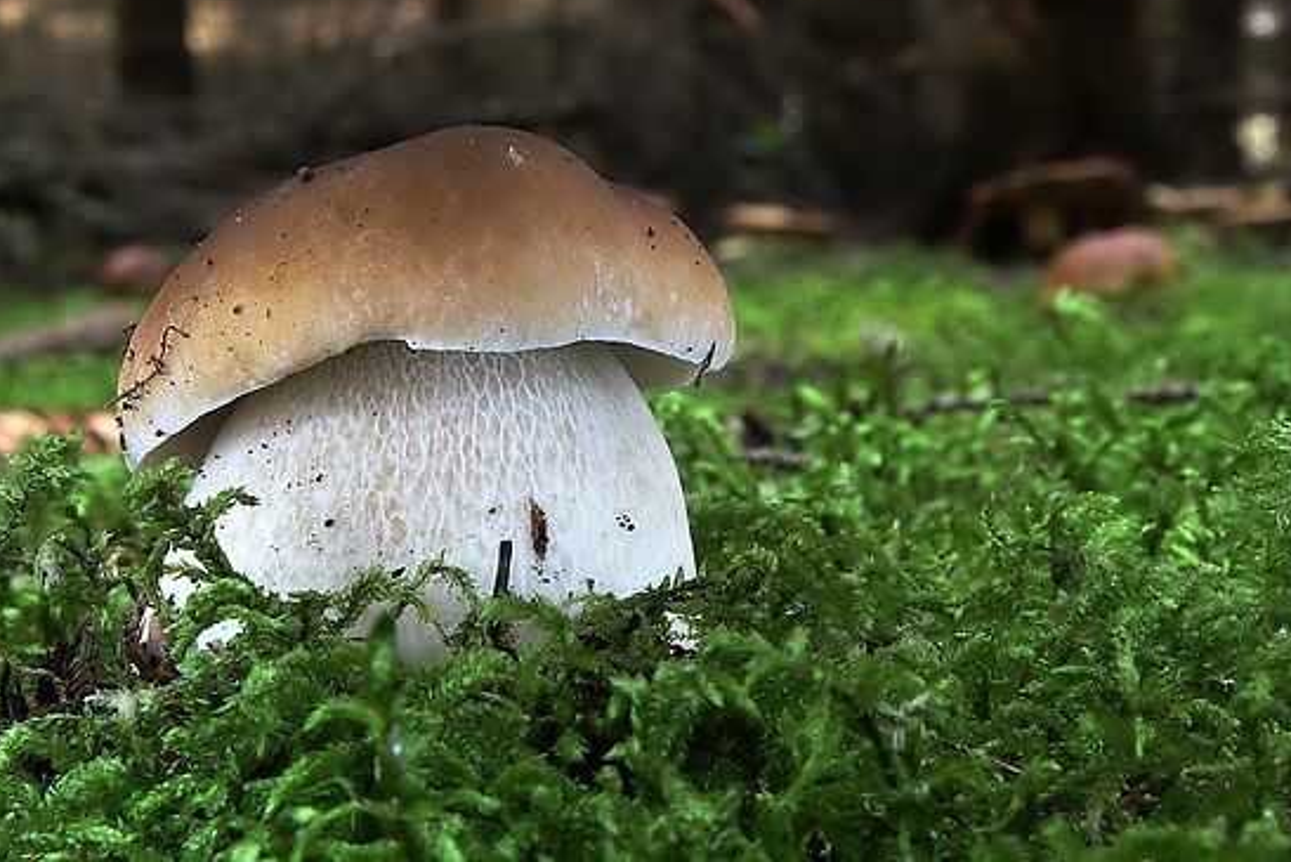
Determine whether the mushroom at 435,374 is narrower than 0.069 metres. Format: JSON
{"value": false}
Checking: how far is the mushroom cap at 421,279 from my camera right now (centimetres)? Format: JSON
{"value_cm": 26.3}
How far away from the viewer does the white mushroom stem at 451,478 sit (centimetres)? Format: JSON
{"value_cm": 28.3}
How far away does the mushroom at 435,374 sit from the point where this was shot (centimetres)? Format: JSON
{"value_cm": 29.2}
